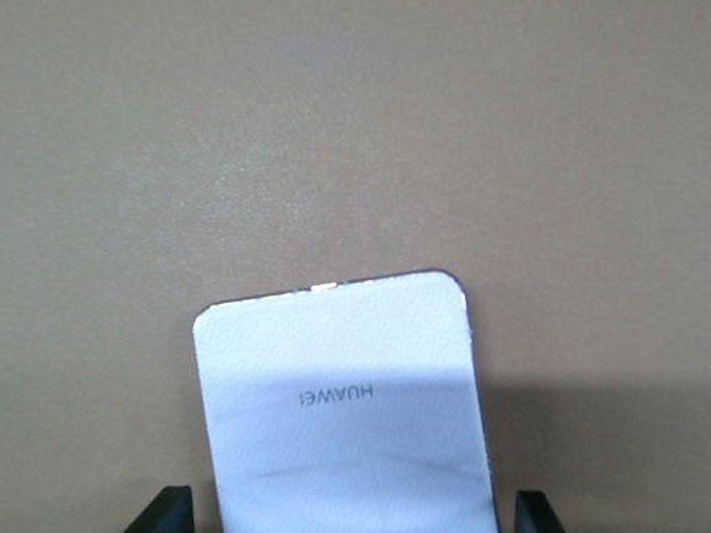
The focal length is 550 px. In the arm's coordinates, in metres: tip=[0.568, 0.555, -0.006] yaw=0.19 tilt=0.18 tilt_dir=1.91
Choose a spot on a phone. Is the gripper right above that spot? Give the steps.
Phone: at (347, 437)
Spot straight below the gripper: (359, 503)
Offset right in the picture ~ 0.000 m
Offset up in the picture ~ 0.025 m
Picture right, in the arm's axes = (cos(yaw), sin(yaw)) = (cos(0.19), sin(0.19)) = (0.982, 0.189)
Picture up, in the arm's axes = (-sin(yaw), cos(yaw)) = (-0.189, 0.982)
Move = offset right * picture right + offset up * picture up = 0.000 * (0.982, 0.189) + 0.025 * (-0.189, 0.982) = (-0.005, 0.025) m
Goal = tip + move = (0.568, 0.555) + (-0.005, 0.025) = (0.563, 0.580) m
Distance to move = sqrt((-0.005)**2 + 0.025**2) = 0.025 m
Lined up (within 0.02 m)? 0.025 >= 0.02, so no
